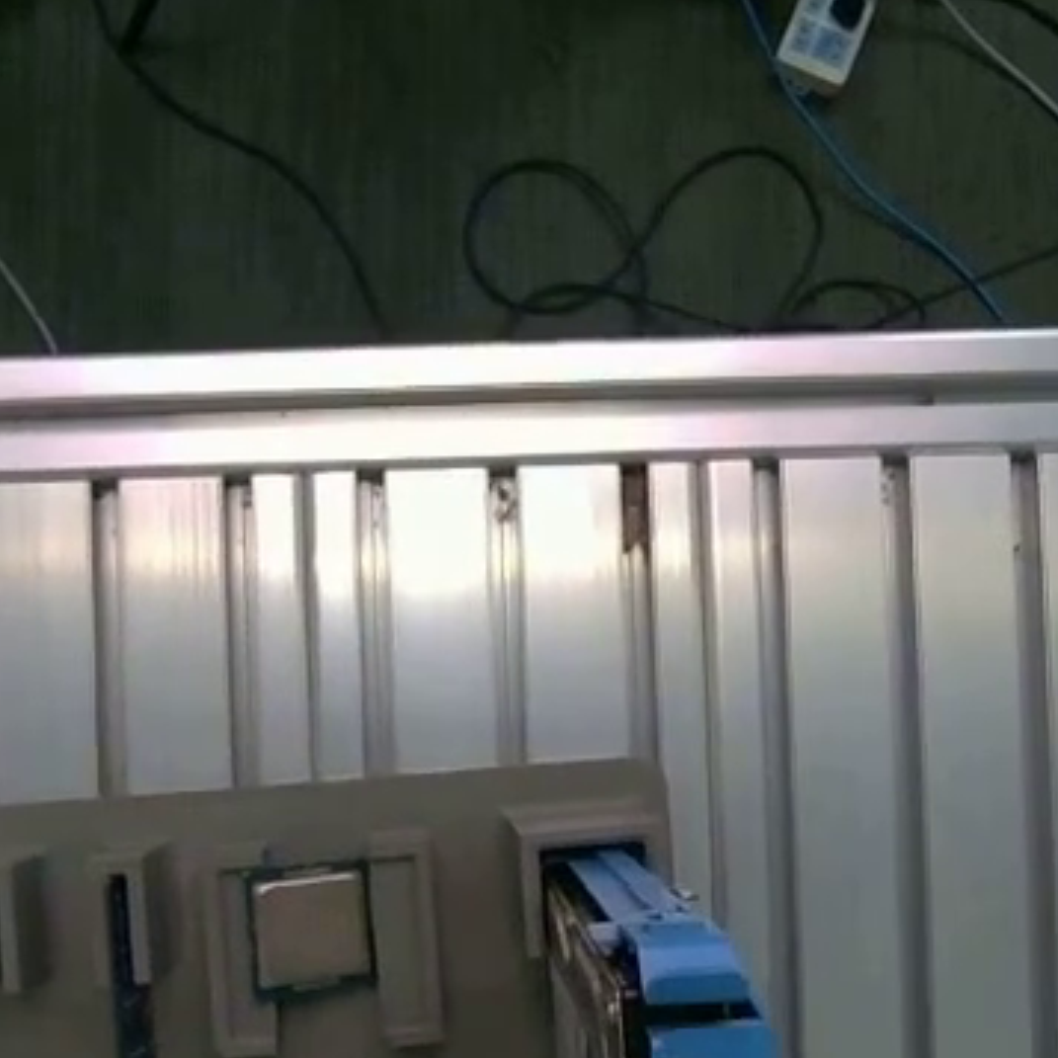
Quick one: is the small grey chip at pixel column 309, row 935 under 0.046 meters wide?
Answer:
Yes.
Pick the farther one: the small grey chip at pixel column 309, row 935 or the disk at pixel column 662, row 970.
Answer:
The small grey chip sits farther back.
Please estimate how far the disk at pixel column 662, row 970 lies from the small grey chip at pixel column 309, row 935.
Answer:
Best guess: 6.4 inches.
